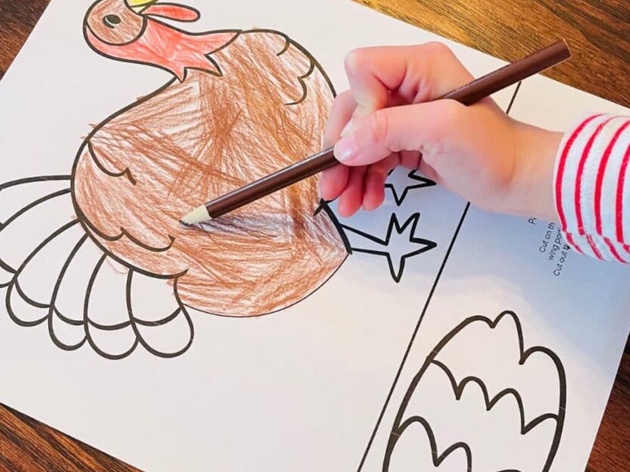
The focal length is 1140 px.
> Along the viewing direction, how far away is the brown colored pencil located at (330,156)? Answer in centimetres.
about 46.1 cm
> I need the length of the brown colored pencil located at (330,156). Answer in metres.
about 0.170 m
